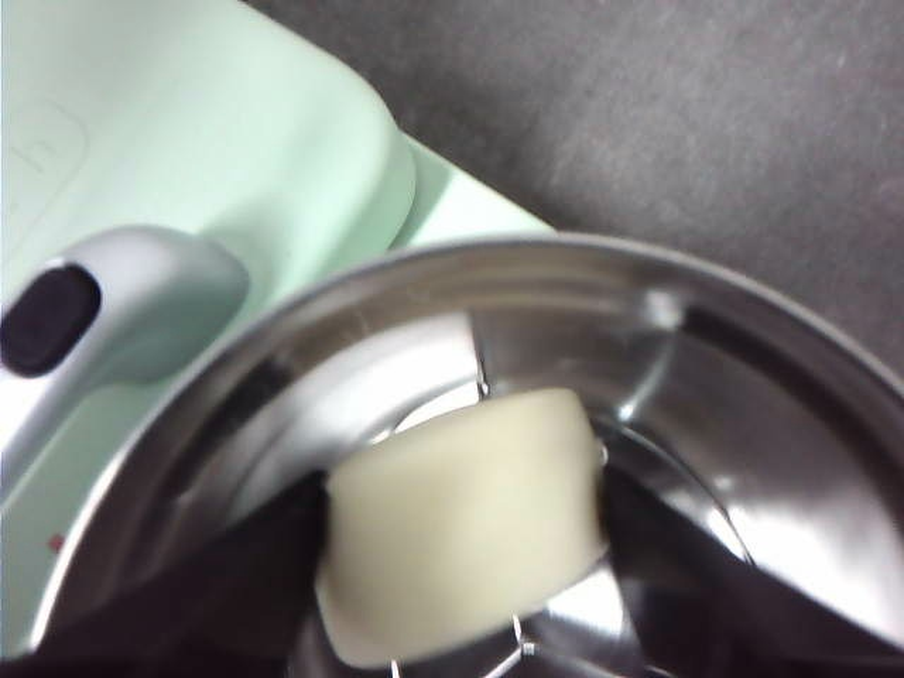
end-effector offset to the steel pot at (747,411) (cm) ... right by 4.6, then up by 2.2, then back by 1.0
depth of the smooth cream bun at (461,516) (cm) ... 10.7
